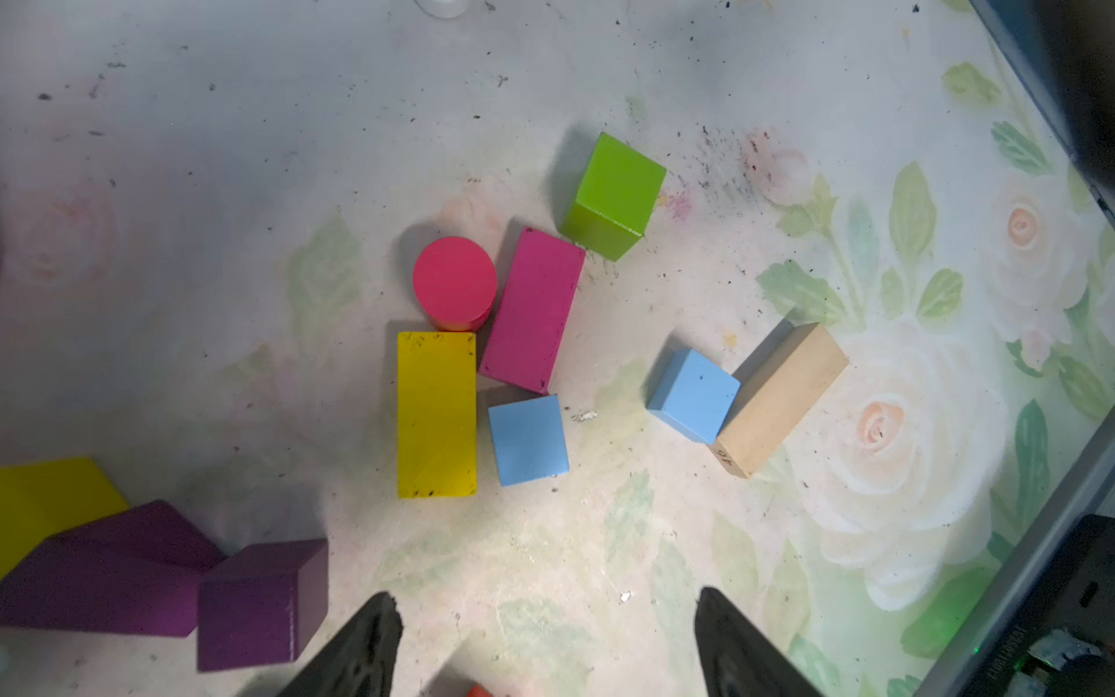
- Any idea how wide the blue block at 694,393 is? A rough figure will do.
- In reality, the blue block at 694,393 is 3 centimetres wide.
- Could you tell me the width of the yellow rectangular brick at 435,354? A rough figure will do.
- The real width of the yellow rectangular brick at 435,354 is roughly 3 centimetres.
